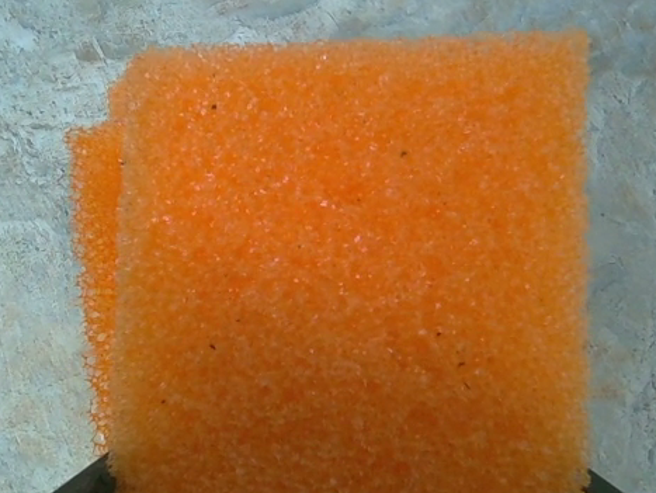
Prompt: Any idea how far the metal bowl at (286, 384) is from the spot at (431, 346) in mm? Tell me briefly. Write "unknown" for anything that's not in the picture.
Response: unknown

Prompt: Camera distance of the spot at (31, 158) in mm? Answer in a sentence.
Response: The photo places the spot at (31, 158) at a depth of 158 mm.

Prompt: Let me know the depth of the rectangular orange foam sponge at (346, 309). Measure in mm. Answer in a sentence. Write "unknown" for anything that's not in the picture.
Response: From the look of it, the rectangular orange foam sponge at (346, 309) is 75 mm from the camera.

